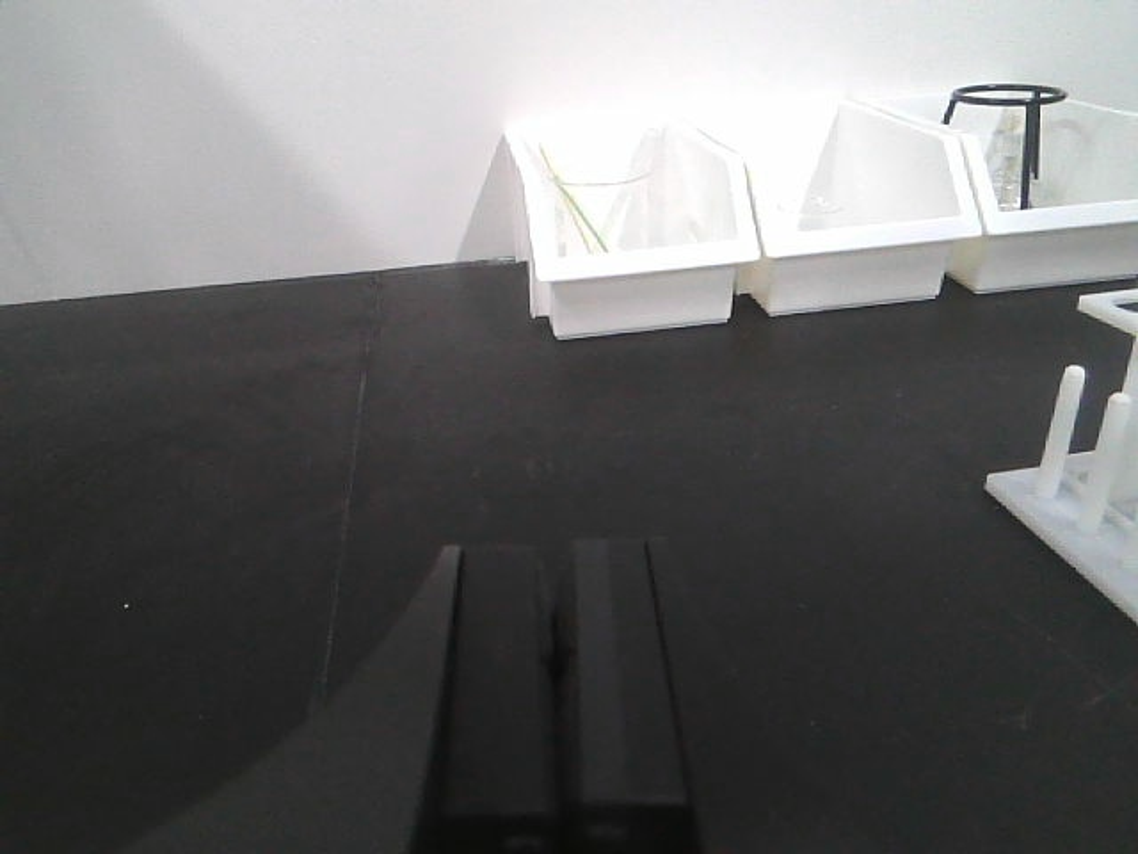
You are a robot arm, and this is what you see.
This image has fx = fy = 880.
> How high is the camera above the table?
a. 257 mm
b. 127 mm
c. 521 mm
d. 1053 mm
a
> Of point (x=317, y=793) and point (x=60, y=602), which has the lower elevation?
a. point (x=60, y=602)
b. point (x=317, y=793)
a
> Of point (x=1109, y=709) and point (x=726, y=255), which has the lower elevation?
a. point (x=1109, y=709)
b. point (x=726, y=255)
a
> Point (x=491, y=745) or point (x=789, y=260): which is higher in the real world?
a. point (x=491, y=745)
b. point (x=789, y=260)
a
